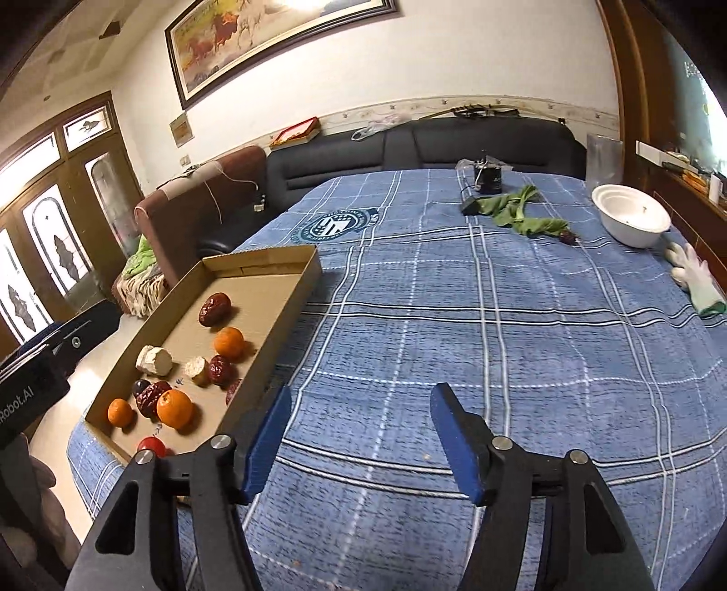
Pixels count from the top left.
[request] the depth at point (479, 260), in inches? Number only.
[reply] 11.8
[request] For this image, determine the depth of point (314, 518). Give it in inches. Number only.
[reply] 5.4
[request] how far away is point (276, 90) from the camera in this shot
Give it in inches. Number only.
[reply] 53.4
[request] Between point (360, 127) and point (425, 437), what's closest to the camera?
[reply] point (425, 437)
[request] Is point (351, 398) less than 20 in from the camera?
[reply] yep
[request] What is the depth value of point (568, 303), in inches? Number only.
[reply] 8.7
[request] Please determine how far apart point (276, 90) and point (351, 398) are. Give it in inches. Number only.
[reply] 79.1
